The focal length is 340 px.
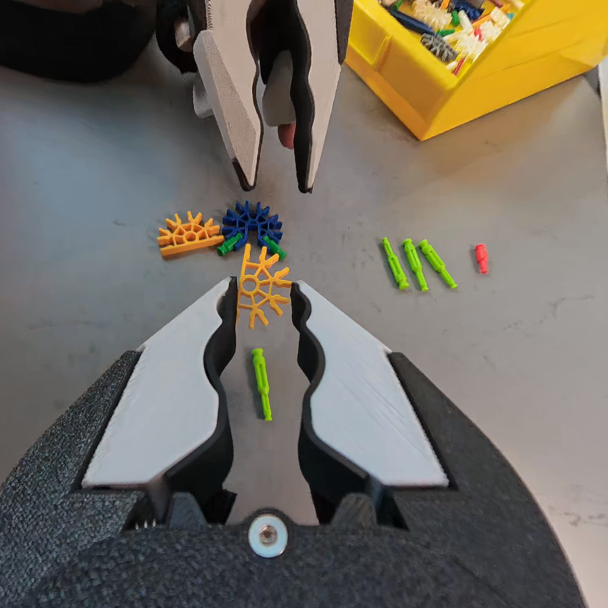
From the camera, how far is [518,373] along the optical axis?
0.718 ft

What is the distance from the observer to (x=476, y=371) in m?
0.212

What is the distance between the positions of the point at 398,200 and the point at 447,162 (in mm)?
66

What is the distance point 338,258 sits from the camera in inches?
8.77

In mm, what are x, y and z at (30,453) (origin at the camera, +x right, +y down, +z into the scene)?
(-56, 31, 62)

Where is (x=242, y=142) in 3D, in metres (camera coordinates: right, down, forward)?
(-0.031, -0.076, 0.162)

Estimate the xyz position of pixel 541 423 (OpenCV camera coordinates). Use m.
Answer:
(0.134, 0.070, 0.208)

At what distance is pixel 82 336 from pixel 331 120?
9.43 inches

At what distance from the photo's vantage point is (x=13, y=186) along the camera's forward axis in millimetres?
186

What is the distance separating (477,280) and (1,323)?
283 millimetres

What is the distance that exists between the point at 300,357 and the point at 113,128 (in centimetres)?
21.6

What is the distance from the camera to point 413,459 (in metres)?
0.069

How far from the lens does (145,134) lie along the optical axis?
0.744ft

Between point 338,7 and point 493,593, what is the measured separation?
0.772 feet

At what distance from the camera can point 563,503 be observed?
190 millimetres

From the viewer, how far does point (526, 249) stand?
26.7 cm

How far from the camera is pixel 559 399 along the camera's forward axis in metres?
0.218
